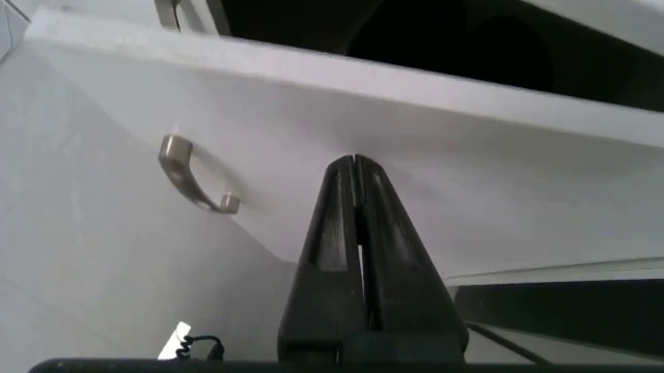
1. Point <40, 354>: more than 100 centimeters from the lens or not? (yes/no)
No.
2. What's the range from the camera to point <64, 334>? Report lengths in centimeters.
50.9 centimeters.
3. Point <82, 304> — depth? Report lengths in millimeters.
Looks like 523 millimeters.
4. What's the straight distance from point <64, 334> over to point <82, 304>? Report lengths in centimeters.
The distance is about 4.6 centimeters.
